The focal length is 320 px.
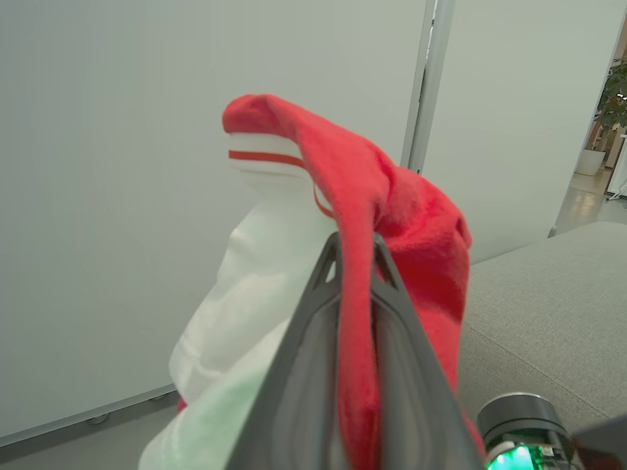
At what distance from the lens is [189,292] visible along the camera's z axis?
60.0 cm

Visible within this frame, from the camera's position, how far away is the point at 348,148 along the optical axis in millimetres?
95

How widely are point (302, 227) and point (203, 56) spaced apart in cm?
44.6

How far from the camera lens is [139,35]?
1.360 ft

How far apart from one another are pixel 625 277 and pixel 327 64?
719mm

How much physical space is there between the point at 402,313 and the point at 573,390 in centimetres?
46.2

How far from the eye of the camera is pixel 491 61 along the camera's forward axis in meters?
0.754

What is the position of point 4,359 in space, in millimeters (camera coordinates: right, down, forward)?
(-457, 184, 493)

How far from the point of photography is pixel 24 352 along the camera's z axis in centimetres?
50.4

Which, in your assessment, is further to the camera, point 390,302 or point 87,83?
point 87,83

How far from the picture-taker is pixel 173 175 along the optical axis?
51.0 cm

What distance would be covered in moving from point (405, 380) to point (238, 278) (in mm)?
94

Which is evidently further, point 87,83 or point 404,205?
point 87,83

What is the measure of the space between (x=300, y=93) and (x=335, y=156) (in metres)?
0.516

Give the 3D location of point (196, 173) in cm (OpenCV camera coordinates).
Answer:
(-18.6, -9.9, 52.6)

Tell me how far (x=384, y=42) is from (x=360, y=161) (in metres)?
0.628

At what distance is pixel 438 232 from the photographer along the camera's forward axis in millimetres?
99

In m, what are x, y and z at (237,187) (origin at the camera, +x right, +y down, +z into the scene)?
(-0.130, -0.083, 0.567)

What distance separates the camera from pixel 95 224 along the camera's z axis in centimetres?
48.5

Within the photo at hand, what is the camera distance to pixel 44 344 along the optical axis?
0.513 meters

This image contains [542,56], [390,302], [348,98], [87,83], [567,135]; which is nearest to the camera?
[390,302]

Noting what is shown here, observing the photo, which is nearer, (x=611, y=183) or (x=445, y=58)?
(x=445, y=58)

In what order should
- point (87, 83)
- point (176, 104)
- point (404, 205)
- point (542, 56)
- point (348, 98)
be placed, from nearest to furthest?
point (404, 205) < point (87, 83) < point (176, 104) < point (348, 98) < point (542, 56)
